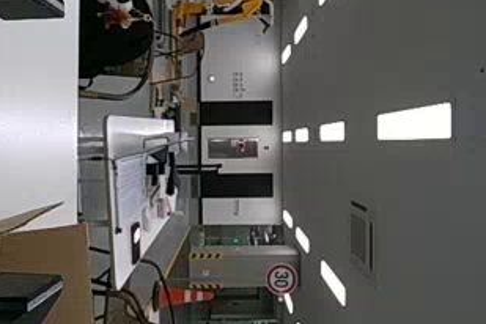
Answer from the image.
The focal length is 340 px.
- Does the round red-rimmed sign measure wider than 0.7 feet across? Reply YES or NO.
- YES
- how far away is the round red-rimmed sign from the camera in this shot
No need to be exact. Tell me briefly.
- From the viewpoint of this photo, the round red-rimmed sign is 16 feet away.
